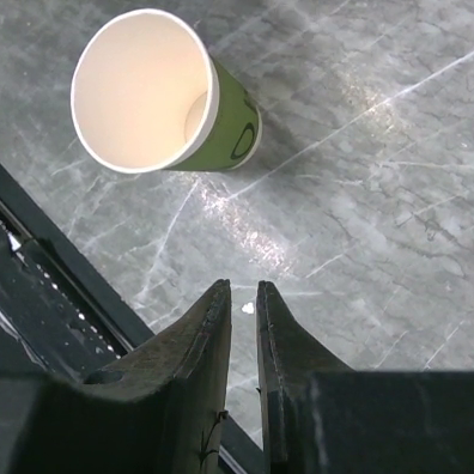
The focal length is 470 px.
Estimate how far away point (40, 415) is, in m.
0.033
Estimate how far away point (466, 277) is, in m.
0.292
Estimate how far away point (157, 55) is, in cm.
28.6
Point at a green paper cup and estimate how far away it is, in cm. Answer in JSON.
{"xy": [157, 105], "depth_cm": 32.0}
